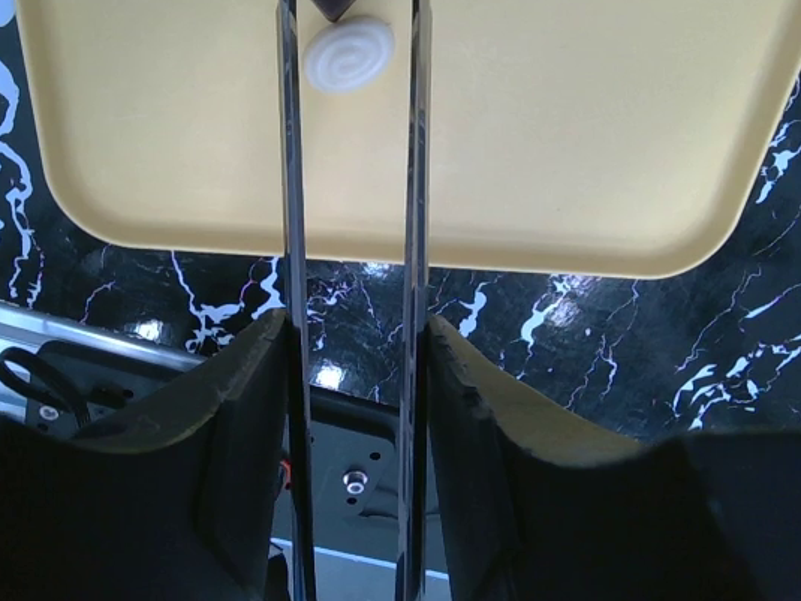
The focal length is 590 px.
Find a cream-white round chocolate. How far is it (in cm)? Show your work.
Pixel: (349, 54)
Endpoints: (304, 55), (391, 55)
Apparent span = 391 - 304 = 87 px
Physical span ~ 3.4 cm
Distance from the camera = focal length * physical span / apparent span = 590 * 3.4 / 87 = 23.1 cm
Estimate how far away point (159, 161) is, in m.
0.256
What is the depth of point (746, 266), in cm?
29.2
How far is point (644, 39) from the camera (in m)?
0.236
